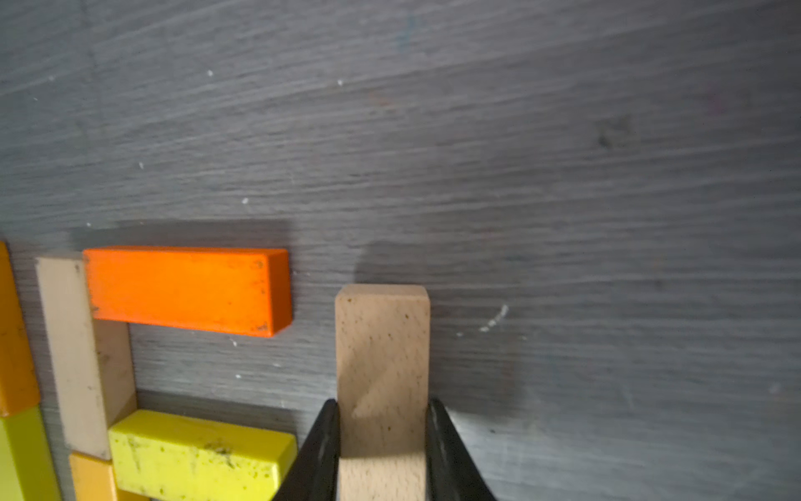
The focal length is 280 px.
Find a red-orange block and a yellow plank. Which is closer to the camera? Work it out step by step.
Red-orange block: at (187, 287), depth ~ 10.7 cm
Yellow plank: at (93, 472), depth ~ 13.6 cm
Comparison: 10.7 < 13.6
Answer: red-orange block
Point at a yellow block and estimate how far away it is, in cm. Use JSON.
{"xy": [179, 458], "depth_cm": 12.1}
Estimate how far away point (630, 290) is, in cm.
8.3
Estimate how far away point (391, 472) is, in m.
0.086
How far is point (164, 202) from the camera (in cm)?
12.1
